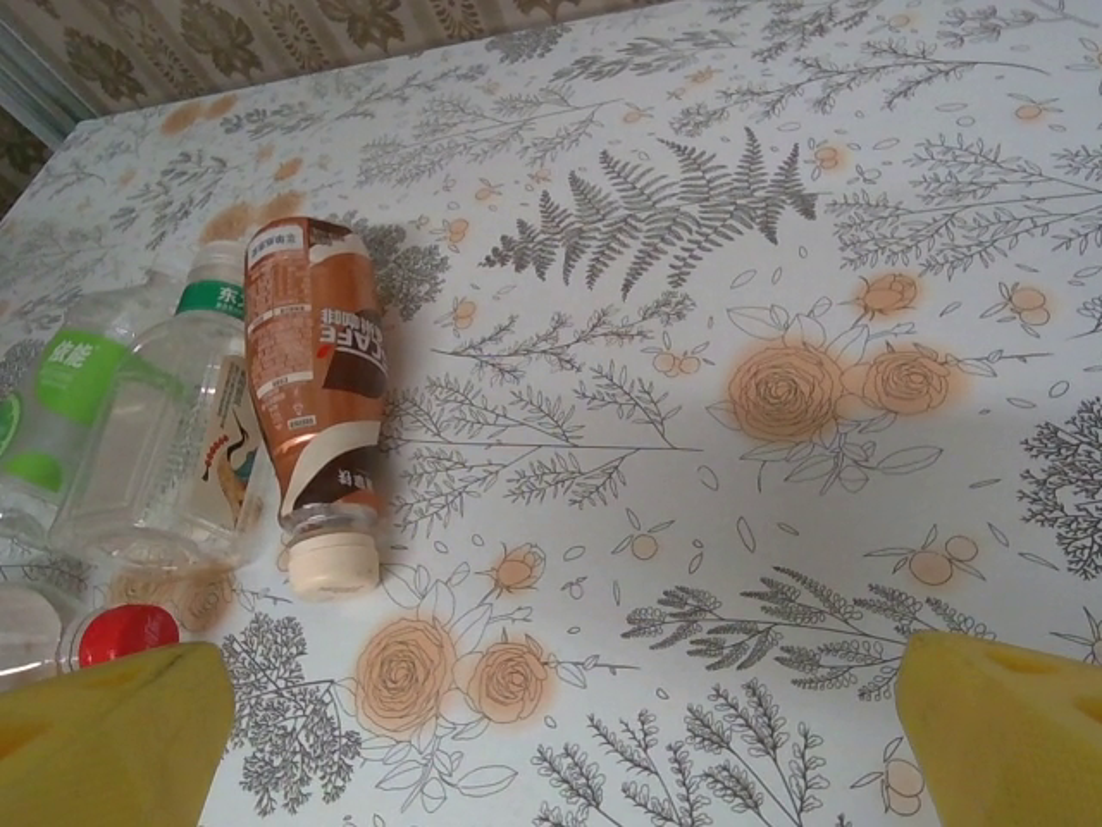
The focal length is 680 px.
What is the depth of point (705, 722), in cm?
20.2
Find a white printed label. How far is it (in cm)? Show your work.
Position in the image: (278, 240)
Edge pixels: (248, 252), (302, 234)
Span in the image = √((302 − 248)² + (252 − 234)²) = 57 px
True span ≈ 2.5 cm
Distance from the camera = focal length × true span / span in the image = 680 × 2.5 / 57 = 29.8 cm
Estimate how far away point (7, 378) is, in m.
0.427
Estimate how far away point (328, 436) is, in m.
0.258
